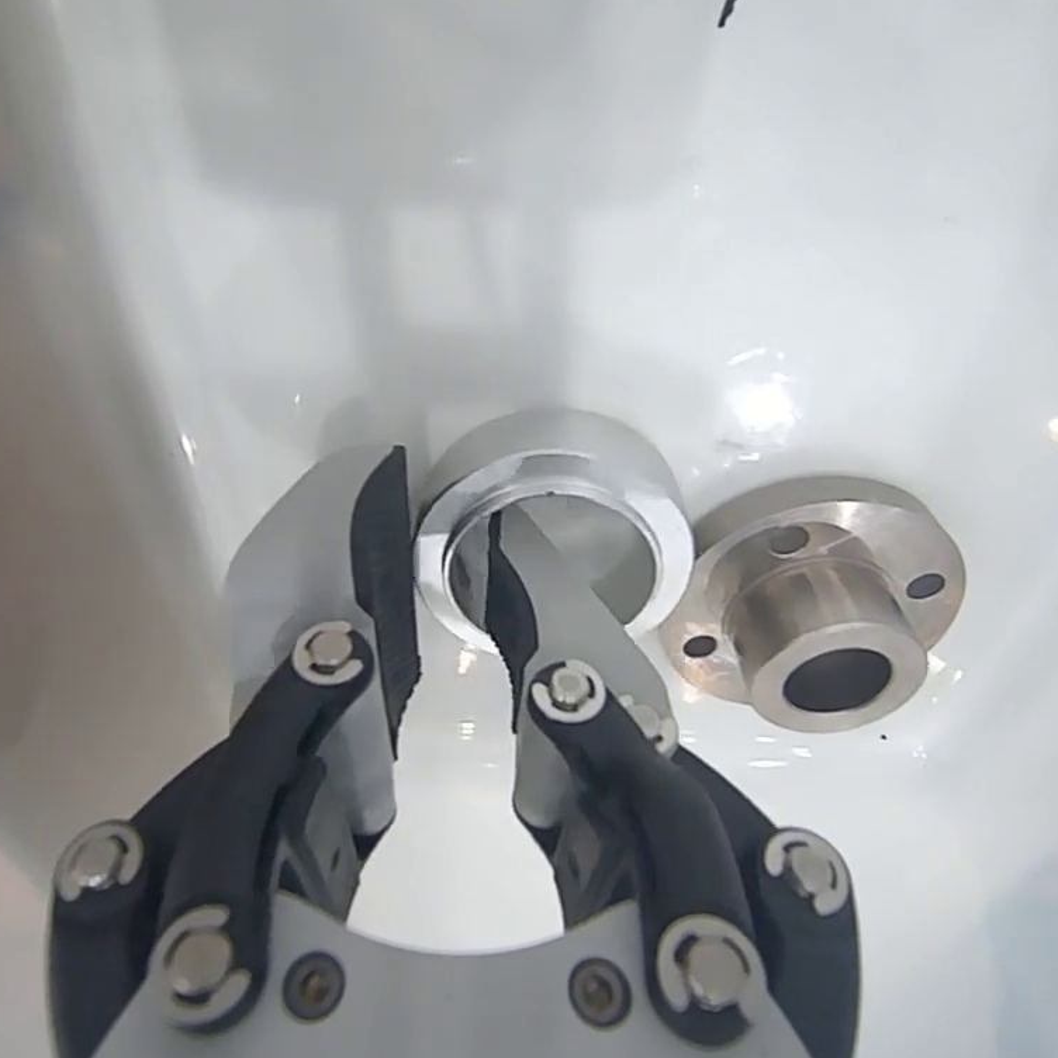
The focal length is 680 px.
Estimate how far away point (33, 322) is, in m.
0.094
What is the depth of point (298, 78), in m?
0.084
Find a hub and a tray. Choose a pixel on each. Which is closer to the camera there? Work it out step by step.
Hub: at (822, 625), depth: about 11.0 cm
Tray: at (846, 120), depth: about 8.4 cm
Compare the depths: 8.4 < 11.0
Closer to the camera: tray
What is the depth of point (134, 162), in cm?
9.1
